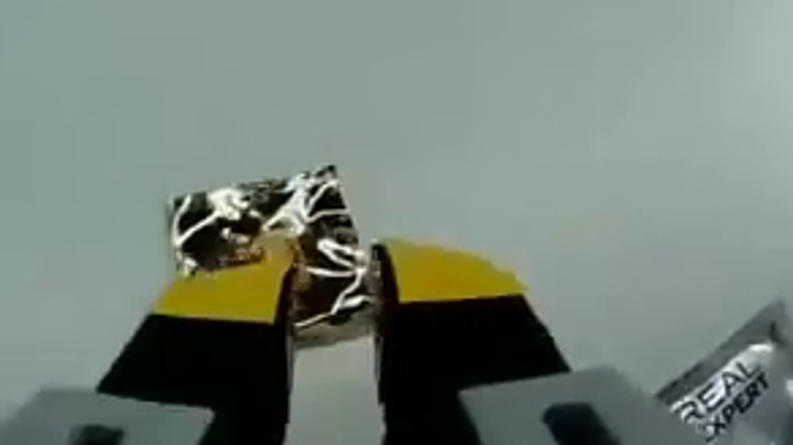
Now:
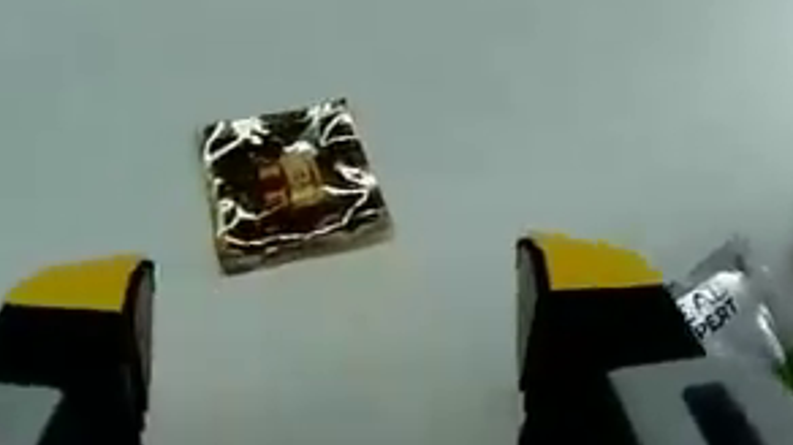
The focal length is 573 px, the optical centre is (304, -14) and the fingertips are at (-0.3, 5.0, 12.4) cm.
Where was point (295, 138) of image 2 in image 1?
[276, 212]
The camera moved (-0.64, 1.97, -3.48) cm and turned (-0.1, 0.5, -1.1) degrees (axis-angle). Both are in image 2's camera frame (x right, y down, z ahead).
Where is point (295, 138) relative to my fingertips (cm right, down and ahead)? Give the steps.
Match in image 1: (276, 212)
Lens distortion: too large to triangulate
Depth by eye ≈ 22.5 cm
Right of the camera = (x - centre x) · depth / focal length = (295 - 304) · 22.5 / 573 = -0.4 cm
Down from the camera = (y - centre y) · depth / focal length = (138 - (-14)) · 22.5 / 573 = 6.0 cm
From the fingertips = (right, down, depth) - fingertips = (-0.4, 6.0, 22.5) - (-0.3, 5.0, 12.4) = (-0.1, 1.0, 10.1) cm
Would the fingertips close on that exact spot? no
